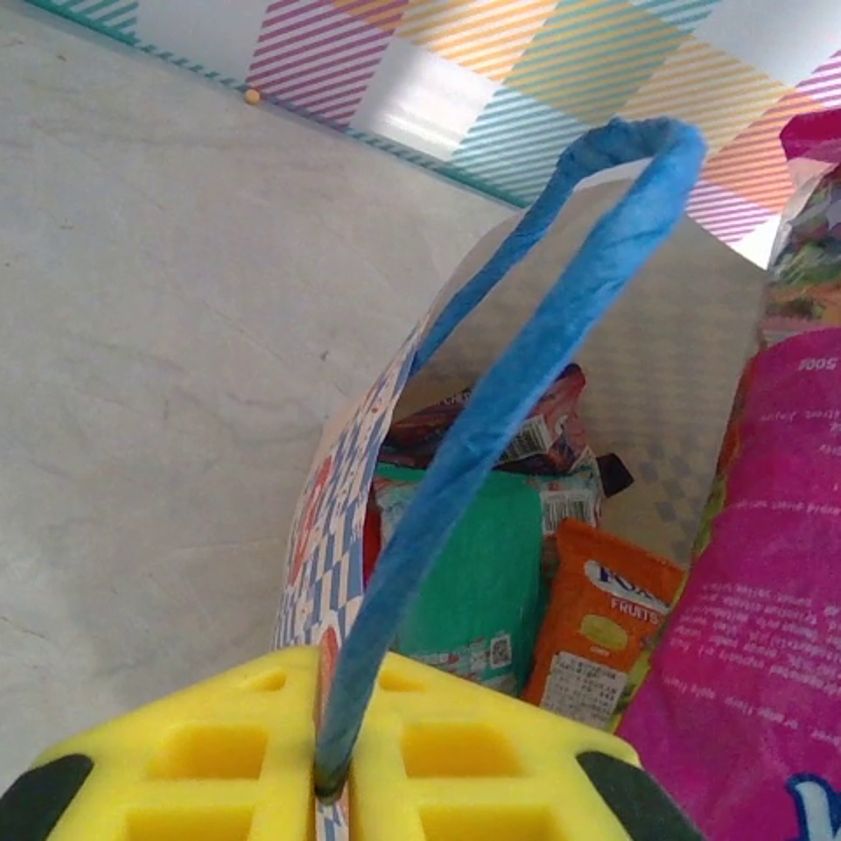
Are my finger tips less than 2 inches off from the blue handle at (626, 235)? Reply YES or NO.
NO
